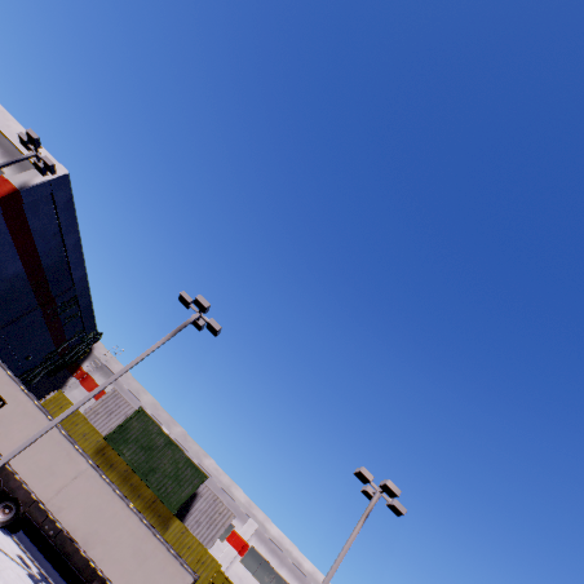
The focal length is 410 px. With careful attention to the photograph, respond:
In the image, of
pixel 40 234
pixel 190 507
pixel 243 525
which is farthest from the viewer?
pixel 243 525

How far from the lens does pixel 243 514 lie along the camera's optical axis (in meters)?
37.0

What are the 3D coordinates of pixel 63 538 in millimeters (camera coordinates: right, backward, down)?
(-9205, -18255, 10000)

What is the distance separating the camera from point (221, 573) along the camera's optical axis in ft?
83.8

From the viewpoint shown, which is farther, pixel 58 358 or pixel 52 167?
pixel 58 358

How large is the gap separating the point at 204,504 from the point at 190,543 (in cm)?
329

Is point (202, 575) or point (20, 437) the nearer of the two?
point (20, 437)

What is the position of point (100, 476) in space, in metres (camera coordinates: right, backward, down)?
(-9.53, -22.20, 9.21)

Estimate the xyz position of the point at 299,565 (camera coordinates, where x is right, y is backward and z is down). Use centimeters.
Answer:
(80, -3604, 2289)

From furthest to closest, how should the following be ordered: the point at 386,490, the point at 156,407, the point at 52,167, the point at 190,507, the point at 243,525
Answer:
the point at 156,407 → the point at 243,525 → the point at 190,507 → the point at 52,167 → the point at 386,490

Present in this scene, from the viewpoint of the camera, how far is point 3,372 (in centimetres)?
2332

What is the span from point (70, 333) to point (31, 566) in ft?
71.4

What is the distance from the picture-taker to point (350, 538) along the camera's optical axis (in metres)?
15.9

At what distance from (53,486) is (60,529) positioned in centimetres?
373

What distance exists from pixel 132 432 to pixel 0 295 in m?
11.4

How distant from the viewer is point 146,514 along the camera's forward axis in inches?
1021

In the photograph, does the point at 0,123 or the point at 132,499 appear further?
the point at 132,499

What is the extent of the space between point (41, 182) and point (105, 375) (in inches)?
881

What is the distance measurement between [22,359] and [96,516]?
17.3 metres

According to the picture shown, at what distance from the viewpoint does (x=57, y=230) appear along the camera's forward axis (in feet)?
83.8

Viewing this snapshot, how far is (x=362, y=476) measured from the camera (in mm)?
17188

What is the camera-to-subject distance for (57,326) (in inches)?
1323

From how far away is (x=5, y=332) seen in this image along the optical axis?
95.0ft
